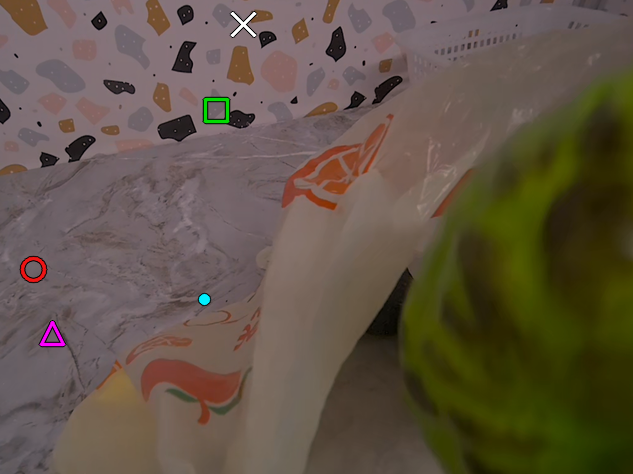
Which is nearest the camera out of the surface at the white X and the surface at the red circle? the surface at the red circle
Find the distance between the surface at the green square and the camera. 63.4 centimetres
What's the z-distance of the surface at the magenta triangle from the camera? 32.4 centimetres
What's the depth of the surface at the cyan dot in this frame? 36.8 centimetres
